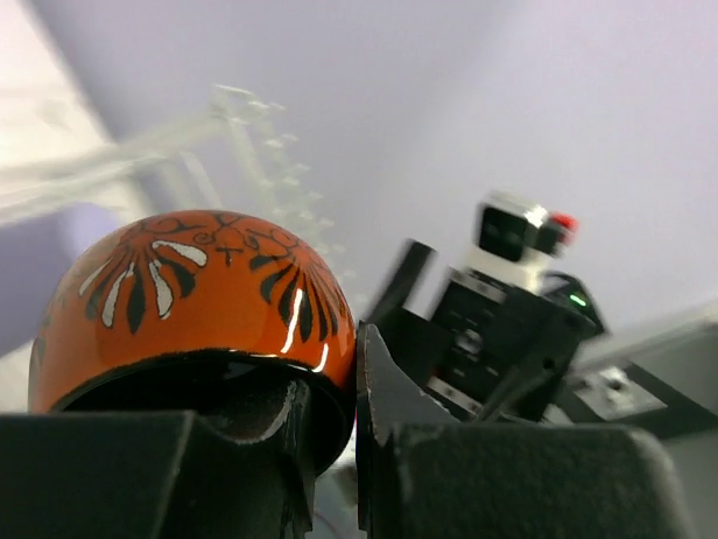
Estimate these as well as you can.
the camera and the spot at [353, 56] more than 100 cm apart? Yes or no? No.
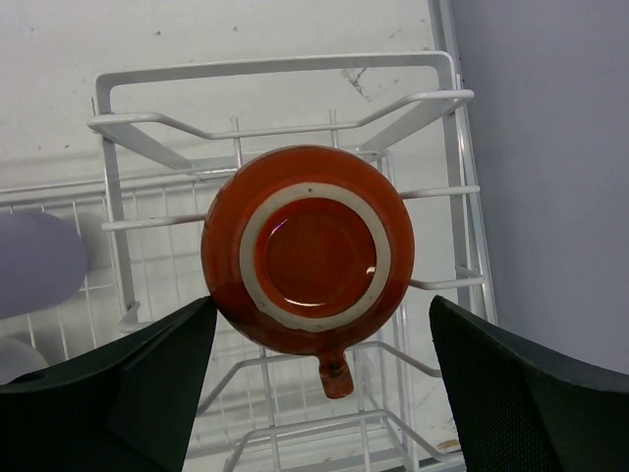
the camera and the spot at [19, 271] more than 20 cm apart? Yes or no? Yes.
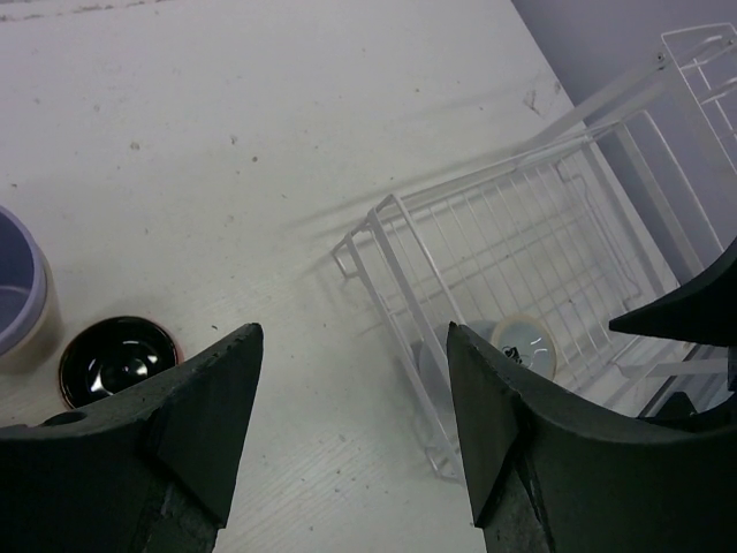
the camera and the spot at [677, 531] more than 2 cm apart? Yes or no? Yes.
